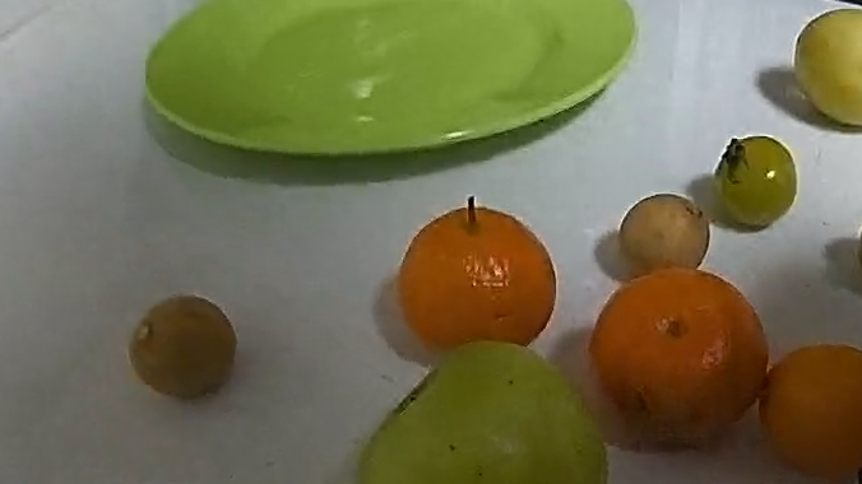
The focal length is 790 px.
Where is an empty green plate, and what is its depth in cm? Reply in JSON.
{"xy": [389, 52], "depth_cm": 34.7}
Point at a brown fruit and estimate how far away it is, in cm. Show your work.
Position in the image: (181, 345)
Edge pixels: (170, 396), (197, 295)
Apparent size = √((197 − 170)² + (396 − 295)²) = 105 px
Physical size ≈ 2.8 cm
Distance from the camera = focal length × physical size / apparent size = 790 × 2.8 / 105 = 21.1 cm
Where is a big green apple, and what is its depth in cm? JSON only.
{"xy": [485, 466], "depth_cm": 13.4}
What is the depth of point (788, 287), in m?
0.224
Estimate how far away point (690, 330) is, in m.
0.168
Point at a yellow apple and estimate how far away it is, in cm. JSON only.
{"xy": [851, 68], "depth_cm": 26.7}
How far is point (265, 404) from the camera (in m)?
0.204
